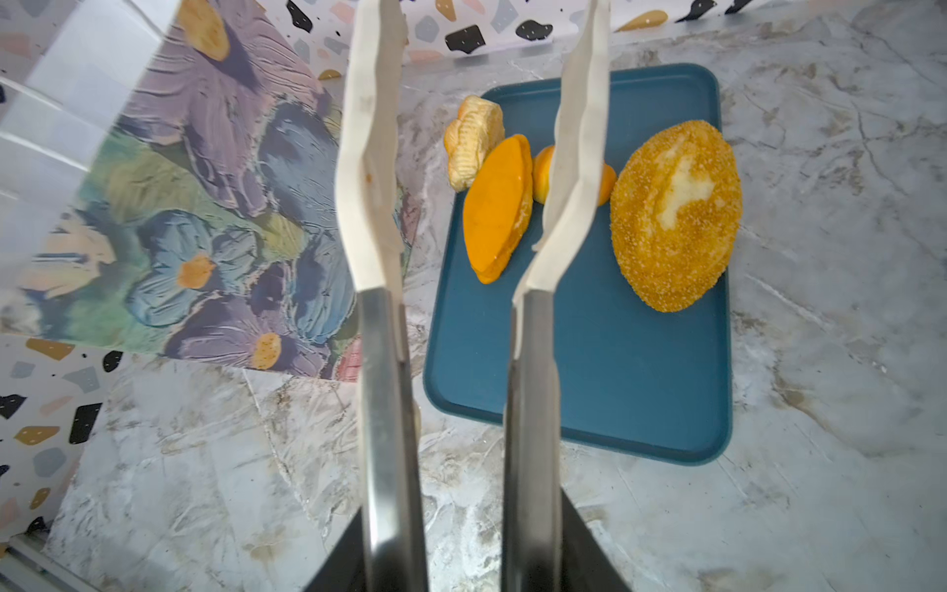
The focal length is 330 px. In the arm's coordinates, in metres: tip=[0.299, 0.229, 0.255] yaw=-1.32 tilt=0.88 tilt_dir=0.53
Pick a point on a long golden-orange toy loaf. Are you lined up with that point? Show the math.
Long golden-orange toy loaf: at (675, 194)
Where the gripper would land if lowered vertically: (462, 483)
Error right in the picture ~ 0.126 m
Error up in the picture ~ 0.179 m
Picture right, in the arm's axes = (cos(yaw), sin(yaw)) = (cos(-1.32), sin(-1.32)) = (0.248, -0.969)
Picture up, in the arm's axes = (-sin(yaw), cos(yaw)) = (0.969, 0.248)
Move = error right * picture right + error up * picture up = 0.126 * (0.248, -0.969) + 0.179 * (0.969, 0.248) = (0.205, -0.078) m
New position = tip + move = (0.299, 0.229) + (0.205, -0.078) = (0.504, 0.151) m
Length of the move = sqrt(0.205**2 + (-0.078)**2) = 0.219 m
Lined up (within 0.02 m)? 0.219 >= 0.02, so no
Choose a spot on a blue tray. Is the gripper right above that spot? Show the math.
Blue tray: at (642, 362)
Where the gripper would land if lowered vertically: (462, 483)
Error right in the picture ~ 0.091 m
Error up in the picture ~ 0.064 m
Picture right, in the arm's axes = (cos(yaw), sin(yaw)) = (cos(-1.32), sin(-1.32)) = (0.248, -0.969)
Picture up, in the arm's axes = (-sin(yaw), cos(yaw)) = (0.969, 0.248)
Move = error right * picture right + error up * picture up = 0.091 * (0.248, -0.969) + 0.064 * (0.969, 0.248) = (0.085, -0.072) m
New position = tip + move = (0.299, 0.229) + (0.085, -0.072) = (0.384, 0.157) m
Length of the move = sqrt(0.085**2 + (-0.072)**2) = 0.111 m
Lined up (within 0.02 m)? 0.111 >= 0.02, so no
